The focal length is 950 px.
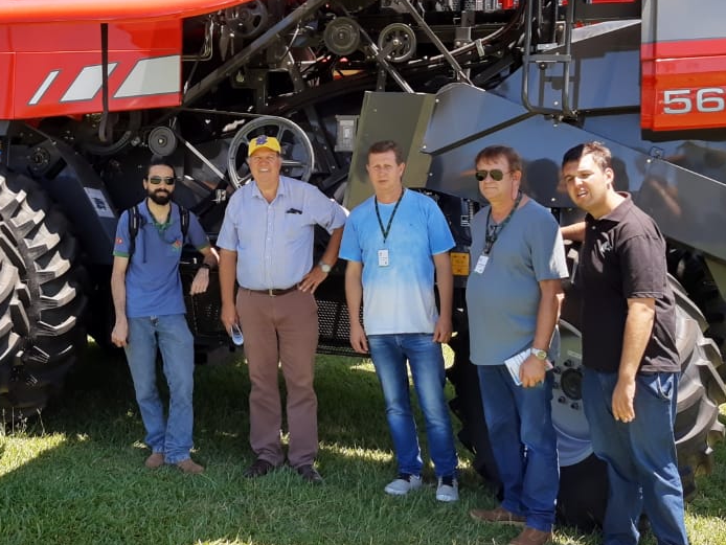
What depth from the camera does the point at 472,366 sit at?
466 cm

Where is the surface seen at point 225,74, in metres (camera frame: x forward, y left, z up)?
(4.63, 0.68, 0.98)

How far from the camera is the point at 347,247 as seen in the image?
14.3 ft

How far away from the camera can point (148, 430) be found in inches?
185

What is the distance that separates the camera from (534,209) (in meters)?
3.92

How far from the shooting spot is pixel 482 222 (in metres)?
4.07

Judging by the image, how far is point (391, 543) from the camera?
151 inches

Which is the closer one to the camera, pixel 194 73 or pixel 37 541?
pixel 37 541

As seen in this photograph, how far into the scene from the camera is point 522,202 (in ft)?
12.9

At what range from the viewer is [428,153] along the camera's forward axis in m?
4.45

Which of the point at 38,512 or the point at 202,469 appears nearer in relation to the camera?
the point at 38,512

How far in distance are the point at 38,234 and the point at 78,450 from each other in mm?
1100

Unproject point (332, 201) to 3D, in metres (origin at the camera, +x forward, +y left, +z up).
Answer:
(4.48, 0.15, 0.34)

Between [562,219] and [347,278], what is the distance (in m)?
1.01

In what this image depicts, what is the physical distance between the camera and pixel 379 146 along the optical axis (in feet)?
13.9

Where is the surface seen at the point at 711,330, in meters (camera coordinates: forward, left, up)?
(5.81, -2.02, -0.32)

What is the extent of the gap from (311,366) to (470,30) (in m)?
1.85

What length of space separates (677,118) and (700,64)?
0.76ft

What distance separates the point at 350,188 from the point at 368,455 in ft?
4.68

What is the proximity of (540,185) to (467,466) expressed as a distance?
155 centimetres
